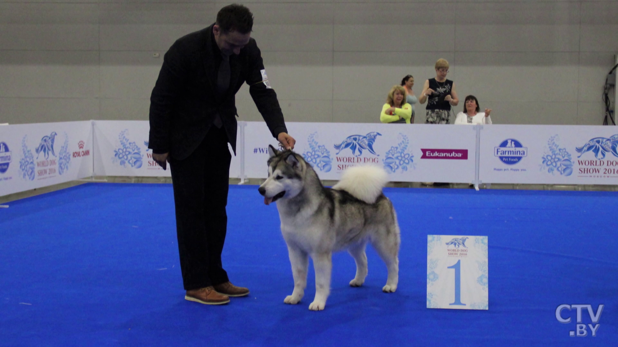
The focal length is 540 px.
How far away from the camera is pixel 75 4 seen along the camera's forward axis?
1228 cm

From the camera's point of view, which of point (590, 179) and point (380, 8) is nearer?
point (590, 179)

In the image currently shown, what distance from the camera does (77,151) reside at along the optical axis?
8.52m

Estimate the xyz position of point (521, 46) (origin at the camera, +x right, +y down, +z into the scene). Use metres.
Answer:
(4.63, -2.77, 11.73)

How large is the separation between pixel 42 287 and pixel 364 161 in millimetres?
5496

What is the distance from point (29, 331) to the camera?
9.17 feet

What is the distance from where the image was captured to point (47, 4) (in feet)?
40.4

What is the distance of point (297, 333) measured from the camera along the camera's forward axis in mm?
2816

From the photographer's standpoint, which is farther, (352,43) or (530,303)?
(352,43)

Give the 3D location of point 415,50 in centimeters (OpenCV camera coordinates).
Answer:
(234, -271, 1186)

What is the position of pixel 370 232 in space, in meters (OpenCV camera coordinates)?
(0.39, 0.38, 3.46)

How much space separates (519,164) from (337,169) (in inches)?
109

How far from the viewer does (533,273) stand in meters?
3.93

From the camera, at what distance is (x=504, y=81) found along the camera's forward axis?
38.8ft

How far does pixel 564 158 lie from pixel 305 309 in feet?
20.9

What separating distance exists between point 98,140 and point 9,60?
17.9 ft

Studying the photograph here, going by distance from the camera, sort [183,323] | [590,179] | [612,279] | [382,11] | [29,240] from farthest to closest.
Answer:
[382,11] → [590,179] → [29,240] → [612,279] → [183,323]

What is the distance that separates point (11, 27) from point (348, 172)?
11891 millimetres

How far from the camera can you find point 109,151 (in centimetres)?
892

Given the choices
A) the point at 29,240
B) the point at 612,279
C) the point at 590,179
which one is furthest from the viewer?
the point at 590,179

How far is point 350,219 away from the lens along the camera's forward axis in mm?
3303

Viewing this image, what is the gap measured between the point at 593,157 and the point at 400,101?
9.89 ft

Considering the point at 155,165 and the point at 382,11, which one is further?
the point at 382,11
